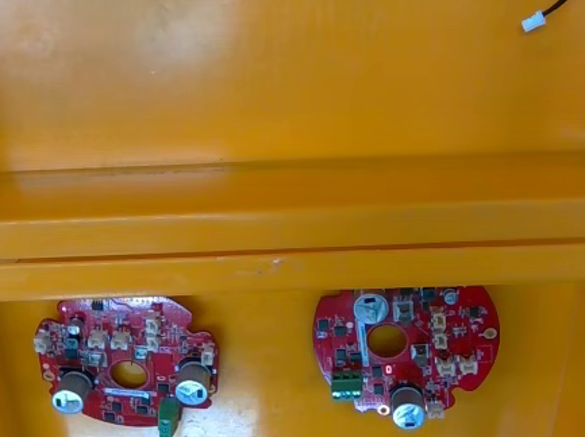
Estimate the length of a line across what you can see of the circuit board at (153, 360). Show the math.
Real size ≈ 9.1 cm
Edge pixels: (41, 364), (218, 359)
Size in the image = √((218 − 41)² + (364 − 359)²) = 177 px
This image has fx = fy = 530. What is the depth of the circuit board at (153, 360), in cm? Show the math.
Depth = focal length × real size ÷ size in the image = 530 × 9.1 ÷ 177 = 27.2 cm
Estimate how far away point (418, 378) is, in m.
0.272
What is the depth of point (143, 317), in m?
0.257
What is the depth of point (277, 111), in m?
0.237
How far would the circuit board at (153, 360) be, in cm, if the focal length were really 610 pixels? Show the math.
Depth = focal length × real size ÷ size in the image = 610 × 9.1 ÷ 177 = 31.4 cm
